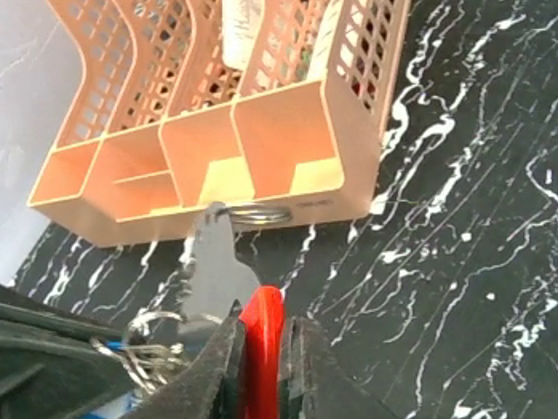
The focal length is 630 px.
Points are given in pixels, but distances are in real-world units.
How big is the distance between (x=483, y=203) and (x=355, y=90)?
0.457 feet

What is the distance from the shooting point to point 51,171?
626mm

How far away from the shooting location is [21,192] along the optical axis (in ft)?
2.489

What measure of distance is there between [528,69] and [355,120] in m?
0.131

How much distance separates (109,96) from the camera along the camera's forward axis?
0.694 meters

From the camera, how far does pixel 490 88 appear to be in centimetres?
47.2

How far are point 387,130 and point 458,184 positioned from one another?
0.091 meters

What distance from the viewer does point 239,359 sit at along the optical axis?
11.9cm

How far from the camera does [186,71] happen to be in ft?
1.862

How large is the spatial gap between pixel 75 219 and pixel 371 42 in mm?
321

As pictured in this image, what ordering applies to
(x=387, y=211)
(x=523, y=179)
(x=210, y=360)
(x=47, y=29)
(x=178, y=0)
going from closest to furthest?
(x=210, y=360) < (x=523, y=179) < (x=387, y=211) < (x=178, y=0) < (x=47, y=29)

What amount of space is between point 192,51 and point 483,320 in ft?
1.158

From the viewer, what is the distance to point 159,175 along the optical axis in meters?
0.554

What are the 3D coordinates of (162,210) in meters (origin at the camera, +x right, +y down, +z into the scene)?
(-0.109, 0.002, 0.596)

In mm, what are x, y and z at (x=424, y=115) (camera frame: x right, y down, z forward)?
(115, -73, 496)

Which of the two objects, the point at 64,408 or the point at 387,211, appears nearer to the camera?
the point at 64,408

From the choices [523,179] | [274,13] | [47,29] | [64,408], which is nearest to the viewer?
[64,408]

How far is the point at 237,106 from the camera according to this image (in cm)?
48.8

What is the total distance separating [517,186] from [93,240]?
0.422 meters

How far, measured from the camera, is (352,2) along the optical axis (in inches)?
19.43

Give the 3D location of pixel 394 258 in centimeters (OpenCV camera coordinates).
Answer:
(8.2, 3.5, 44.2)

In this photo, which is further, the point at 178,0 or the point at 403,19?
the point at 178,0

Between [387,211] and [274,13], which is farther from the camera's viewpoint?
[274,13]
